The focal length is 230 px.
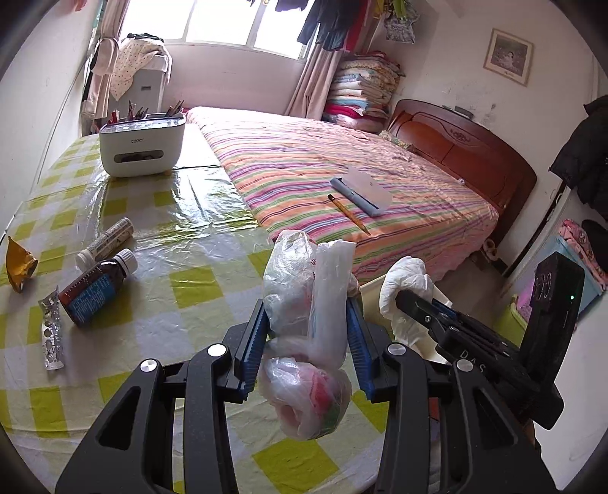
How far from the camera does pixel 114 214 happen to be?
0.302 metres

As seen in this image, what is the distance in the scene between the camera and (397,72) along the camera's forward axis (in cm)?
205.2

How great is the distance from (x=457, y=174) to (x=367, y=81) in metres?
1.420

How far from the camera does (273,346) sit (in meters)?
0.099

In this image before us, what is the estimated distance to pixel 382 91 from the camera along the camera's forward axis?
7.191 feet

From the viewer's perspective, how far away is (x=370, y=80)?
6.693 ft

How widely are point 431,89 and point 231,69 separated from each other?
7.233 ft

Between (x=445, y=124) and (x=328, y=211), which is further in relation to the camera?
(x=445, y=124)

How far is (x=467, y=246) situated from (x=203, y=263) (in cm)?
129.7

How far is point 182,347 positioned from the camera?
0.195 meters

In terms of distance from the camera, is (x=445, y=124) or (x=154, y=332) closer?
(x=154, y=332)

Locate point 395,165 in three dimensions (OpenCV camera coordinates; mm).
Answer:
(488, -455, 1145)

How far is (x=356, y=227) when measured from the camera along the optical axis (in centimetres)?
46.0

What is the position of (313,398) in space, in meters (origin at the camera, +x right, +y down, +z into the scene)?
(0.003, 0.058, 0.079)

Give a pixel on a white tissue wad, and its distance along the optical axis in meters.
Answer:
(407, 277), 0.192 meters

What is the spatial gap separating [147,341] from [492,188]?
2301 mm

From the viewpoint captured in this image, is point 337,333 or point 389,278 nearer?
point 337,333

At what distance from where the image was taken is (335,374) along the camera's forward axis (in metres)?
0.093

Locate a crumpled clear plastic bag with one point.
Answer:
[303, 323]
